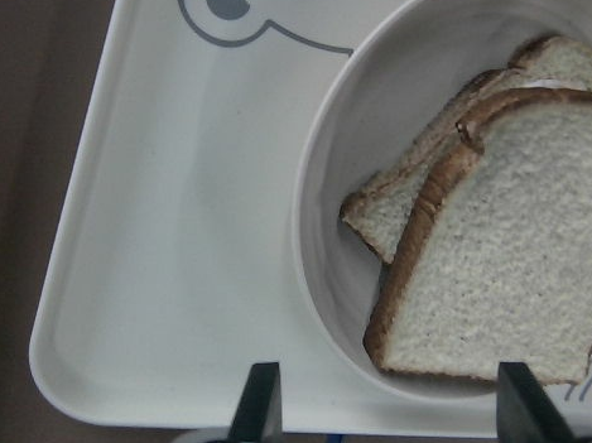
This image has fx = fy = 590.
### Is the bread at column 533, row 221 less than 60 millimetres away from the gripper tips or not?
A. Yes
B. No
B. No

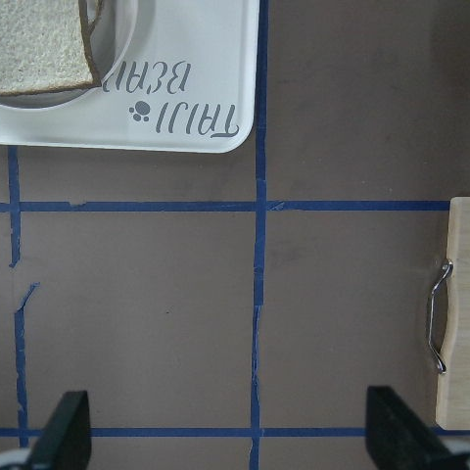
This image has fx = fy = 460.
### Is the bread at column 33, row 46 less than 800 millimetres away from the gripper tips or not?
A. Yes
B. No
A. Yes

